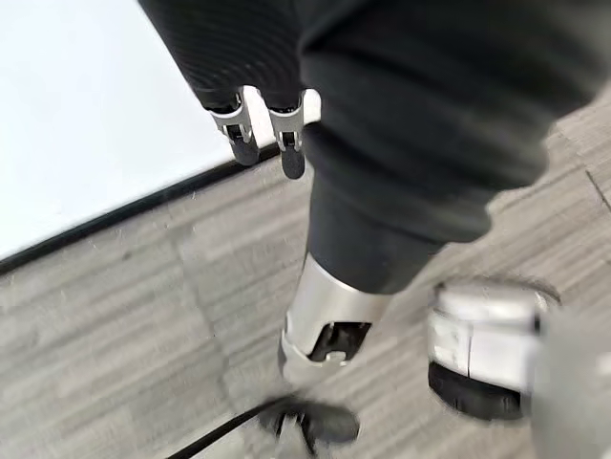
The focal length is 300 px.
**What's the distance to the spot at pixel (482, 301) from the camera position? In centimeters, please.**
22.1

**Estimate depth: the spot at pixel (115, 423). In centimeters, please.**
50.6

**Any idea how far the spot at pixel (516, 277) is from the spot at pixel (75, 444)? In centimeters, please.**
83.3

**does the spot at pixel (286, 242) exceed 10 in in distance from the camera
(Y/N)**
Y

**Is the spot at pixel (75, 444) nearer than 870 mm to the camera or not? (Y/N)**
Y

